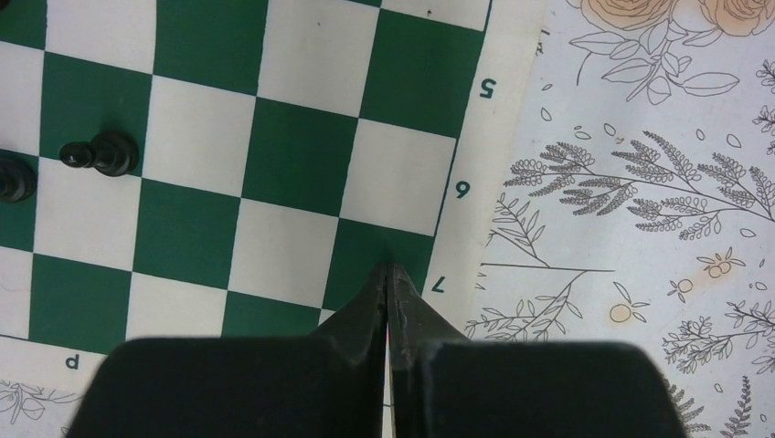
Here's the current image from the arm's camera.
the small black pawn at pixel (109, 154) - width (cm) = 1.4
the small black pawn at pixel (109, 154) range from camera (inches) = 5.4
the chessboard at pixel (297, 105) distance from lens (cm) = 14.1
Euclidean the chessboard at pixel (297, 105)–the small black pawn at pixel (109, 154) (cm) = 6.8
